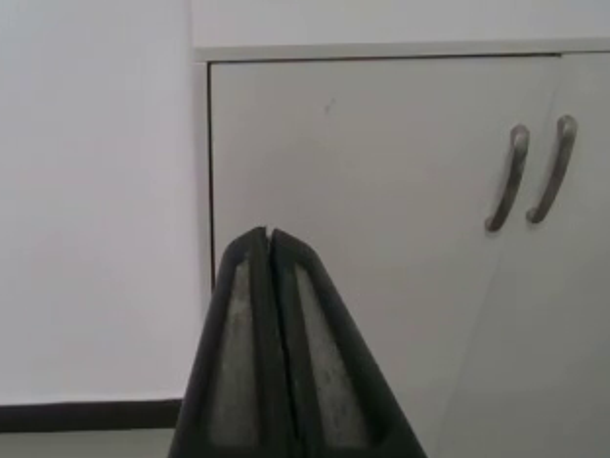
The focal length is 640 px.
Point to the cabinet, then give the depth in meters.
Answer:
(415, 271), 0.518 meters

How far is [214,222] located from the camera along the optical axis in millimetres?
451

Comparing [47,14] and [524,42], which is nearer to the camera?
[524,42]

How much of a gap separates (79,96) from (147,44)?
0.09m

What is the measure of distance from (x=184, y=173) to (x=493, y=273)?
347 mm

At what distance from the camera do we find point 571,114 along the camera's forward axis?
463mm

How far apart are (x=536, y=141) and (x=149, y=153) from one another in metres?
0.41

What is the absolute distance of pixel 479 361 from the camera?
59.9 cm

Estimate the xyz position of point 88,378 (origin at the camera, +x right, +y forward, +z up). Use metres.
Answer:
(-0.318, 0.900, -0.219)

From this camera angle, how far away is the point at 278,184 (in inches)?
17.55

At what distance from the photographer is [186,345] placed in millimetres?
858

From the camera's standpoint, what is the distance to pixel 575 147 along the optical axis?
0.48 m

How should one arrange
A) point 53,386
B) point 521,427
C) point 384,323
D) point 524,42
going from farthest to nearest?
1. point 53,386
2. point 521,427
3. point 384,323
4. point 524,42

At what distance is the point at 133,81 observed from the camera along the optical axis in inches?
26.01

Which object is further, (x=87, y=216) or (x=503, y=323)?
(x=87, y=216)

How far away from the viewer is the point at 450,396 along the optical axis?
0.62 meters

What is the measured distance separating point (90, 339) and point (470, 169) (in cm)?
59.7

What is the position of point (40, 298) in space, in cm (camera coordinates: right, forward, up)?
(-34.9, 80.3, -9.0)
